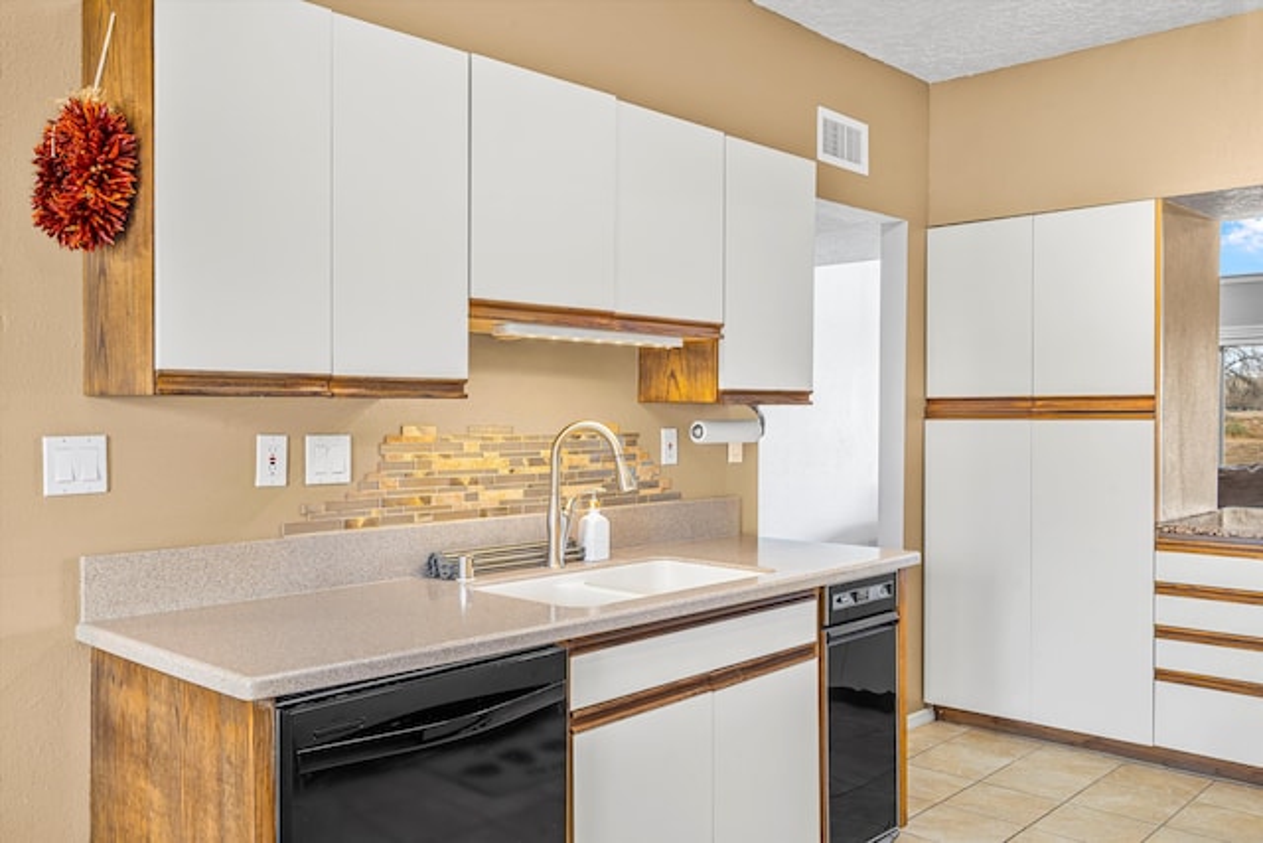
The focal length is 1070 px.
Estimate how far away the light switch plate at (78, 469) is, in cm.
214.1
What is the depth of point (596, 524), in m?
3.01
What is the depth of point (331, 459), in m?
2.54
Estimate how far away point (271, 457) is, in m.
2.44
